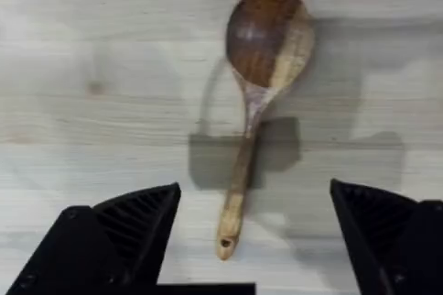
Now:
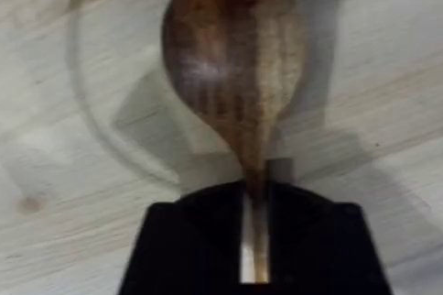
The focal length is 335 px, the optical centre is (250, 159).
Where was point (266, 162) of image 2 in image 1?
[260, 123]
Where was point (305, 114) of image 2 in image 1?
[295, 98]
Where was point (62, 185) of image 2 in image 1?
[123, 83]
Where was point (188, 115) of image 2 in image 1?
[223, 70]
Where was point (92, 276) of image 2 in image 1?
[107, 158]
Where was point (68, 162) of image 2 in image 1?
[135, 70]
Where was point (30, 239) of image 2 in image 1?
[81, 113]
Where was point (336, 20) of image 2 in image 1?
[333, 48]
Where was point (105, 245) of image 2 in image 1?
[128, 139]
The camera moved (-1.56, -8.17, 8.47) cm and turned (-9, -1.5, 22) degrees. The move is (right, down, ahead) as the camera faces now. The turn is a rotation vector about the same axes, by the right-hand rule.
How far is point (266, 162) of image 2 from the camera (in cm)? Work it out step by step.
Same point in image 1: (260, 123)
Lens distortion: small
Corrected for the turn = (260, 123) rotated by (9, 1.5, -22) degrees = (244, 67)
Shift in y = 67 - 162 = -95 px
Pixels from centre = 67 - 159 = -92 px
Depth = (focal length × move down - pixels from centre × move ahead) / shift = (335 × (-8.17) - (-92) × 8.47) / (-95) = (-2736.95 - (-779.24)) / (-95) = -1957.71 / (-95) = 20.6 cm
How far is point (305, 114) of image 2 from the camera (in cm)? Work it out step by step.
Same point in image 1: (295, 98)
Lens distortion: small
Corrected for the turn = (295, 98) rotated by (9, 1.5, -22) degrees = (268, 28)
Shift in y = 28 - 114 = -86 px
Pixels from centre = 28 - 159 = -131 px
Depth = (focal length × move down - pixels from centre × move ahead) / shift = (335 × (-8.17) - (-131) × 8.47) / (-86) = (-2736.95 - (-1109.57)) / (-86) = -1627.38 / (-86) = 18.9 cm
